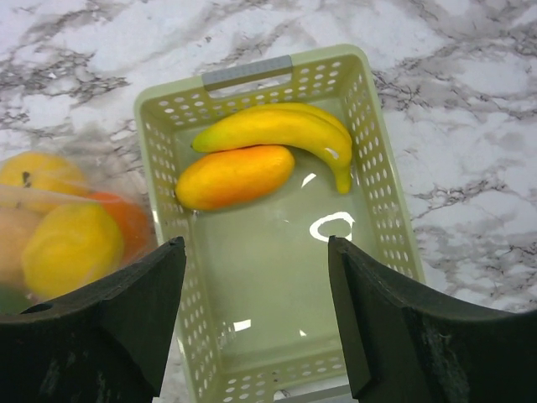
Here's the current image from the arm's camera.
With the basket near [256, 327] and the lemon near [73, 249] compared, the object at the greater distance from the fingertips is the basket.
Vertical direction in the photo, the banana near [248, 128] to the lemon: down.
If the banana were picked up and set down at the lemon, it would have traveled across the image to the left.
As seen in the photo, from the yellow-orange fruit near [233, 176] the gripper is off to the right.
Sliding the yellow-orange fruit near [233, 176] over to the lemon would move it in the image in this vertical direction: down.
